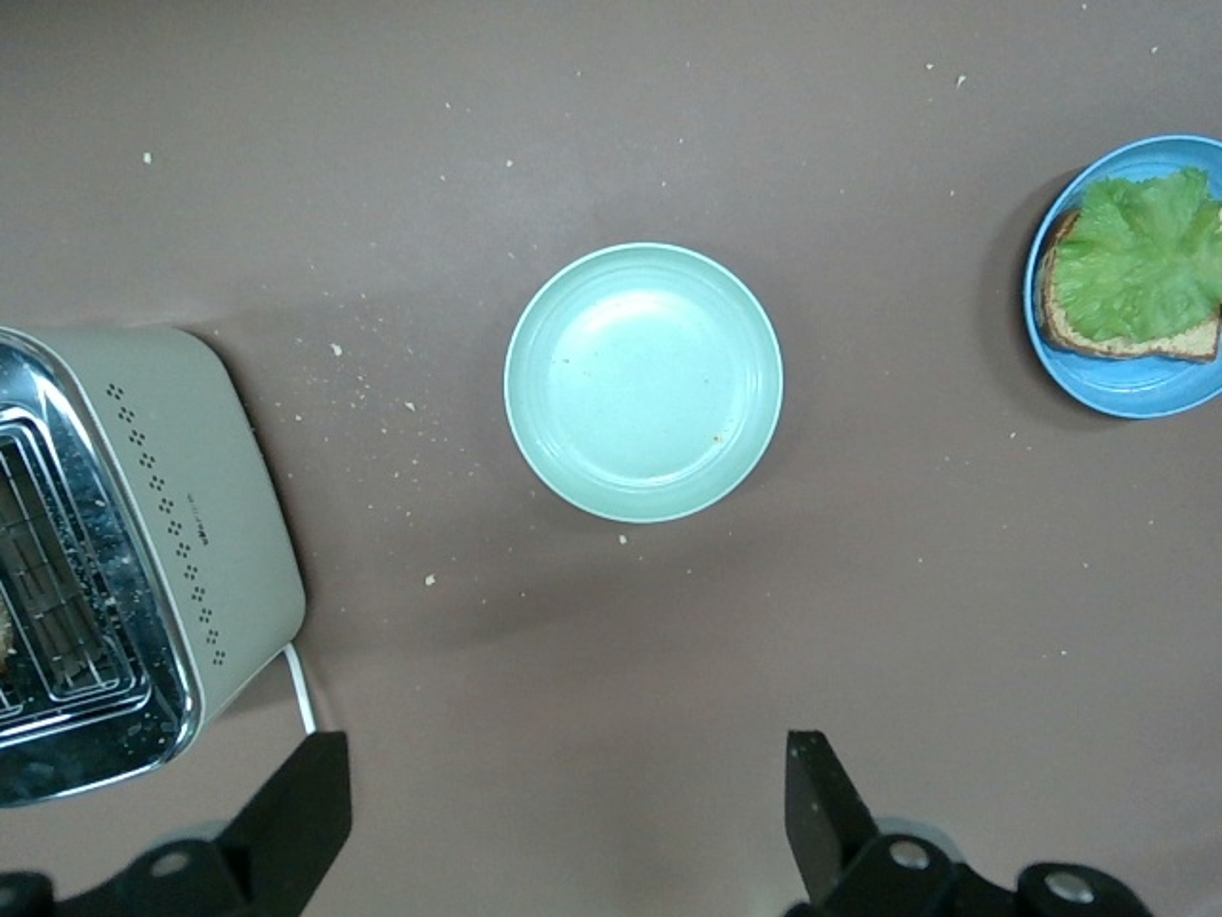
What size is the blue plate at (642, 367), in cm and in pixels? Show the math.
Real span ~ 19.9 cm
Edges: (643, 243), (643, 522)
Span in pixels = 522 - 243 = 279 px
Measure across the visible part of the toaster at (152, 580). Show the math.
Real span ~ 26.1 cm
Edges: (152, 329), (152, 768)
Span in pixels = 768 - 329 = 439 px
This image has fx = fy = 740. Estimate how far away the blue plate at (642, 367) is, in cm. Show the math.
Distance = focal length * real span / span in pixels = 740 * 19.9 / 279 = 52.8 cm
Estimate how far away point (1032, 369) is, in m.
0.561
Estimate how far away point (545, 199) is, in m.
0.521
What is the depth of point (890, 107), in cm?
52.2
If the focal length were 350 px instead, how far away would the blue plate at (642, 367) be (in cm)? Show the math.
Distance = focal length * real span / span in pixels = 350 * 19.9 / 279 = 25.0 cm
